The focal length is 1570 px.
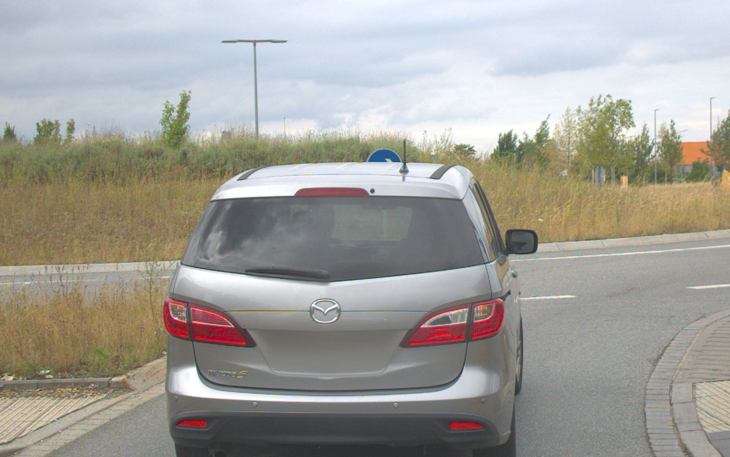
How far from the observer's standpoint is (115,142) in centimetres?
3091

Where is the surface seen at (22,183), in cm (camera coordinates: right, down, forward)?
(-659, -87, 3030)

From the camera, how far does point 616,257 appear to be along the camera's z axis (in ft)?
76.2

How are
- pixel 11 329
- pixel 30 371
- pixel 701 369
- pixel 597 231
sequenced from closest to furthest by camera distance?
pixel 30 371 < pixel 701 369 < pixel 11 329 < pixel 597 231

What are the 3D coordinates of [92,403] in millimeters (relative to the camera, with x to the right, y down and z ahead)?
(-1851, 1177, 10681)

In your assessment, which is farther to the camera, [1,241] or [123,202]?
[123,202]

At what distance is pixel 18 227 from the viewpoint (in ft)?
86.5

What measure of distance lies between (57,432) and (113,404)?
1009 millimetres

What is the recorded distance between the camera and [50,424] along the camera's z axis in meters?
9.86

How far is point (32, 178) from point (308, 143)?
18.1ft

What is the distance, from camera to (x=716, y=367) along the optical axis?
12138mm

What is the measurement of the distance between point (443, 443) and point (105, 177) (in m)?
23.4

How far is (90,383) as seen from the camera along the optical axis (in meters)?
11.0

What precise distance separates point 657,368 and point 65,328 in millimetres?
4506

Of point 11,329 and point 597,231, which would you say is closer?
point 11,329

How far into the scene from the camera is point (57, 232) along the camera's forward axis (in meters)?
26.0

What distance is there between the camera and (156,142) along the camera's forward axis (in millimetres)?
30903

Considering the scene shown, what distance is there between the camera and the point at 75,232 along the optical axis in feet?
85.0

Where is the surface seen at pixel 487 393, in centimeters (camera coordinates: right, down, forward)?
(56, 74, 715)

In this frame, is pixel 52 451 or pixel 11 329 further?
pixel 11 329

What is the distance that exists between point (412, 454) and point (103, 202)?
21.3m

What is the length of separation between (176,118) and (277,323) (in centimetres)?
2689

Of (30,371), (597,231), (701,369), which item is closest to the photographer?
(30,371)
